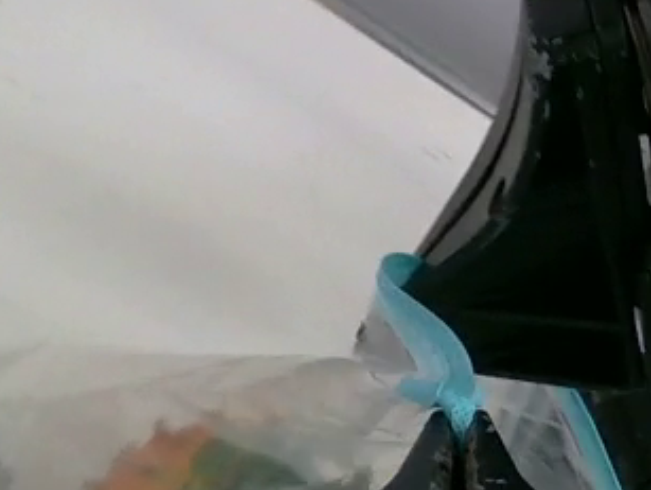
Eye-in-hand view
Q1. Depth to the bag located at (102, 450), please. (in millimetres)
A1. 474 millimetres

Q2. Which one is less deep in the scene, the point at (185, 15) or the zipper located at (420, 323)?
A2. The zipper located at (420, 323)

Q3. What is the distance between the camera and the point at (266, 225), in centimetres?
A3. 58.1 centimetres

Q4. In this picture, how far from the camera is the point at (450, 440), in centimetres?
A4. 12.6 centimetres

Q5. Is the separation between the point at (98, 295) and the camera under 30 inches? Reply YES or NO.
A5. YES

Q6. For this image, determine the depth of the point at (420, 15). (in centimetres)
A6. 75.9 centimetres

